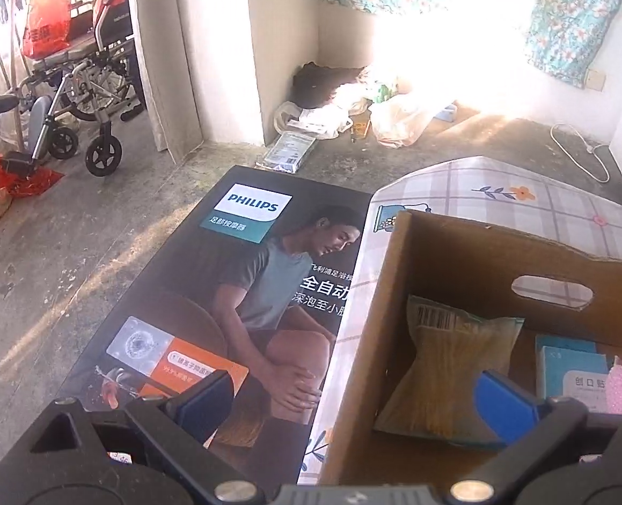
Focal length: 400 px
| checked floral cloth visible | 1 |
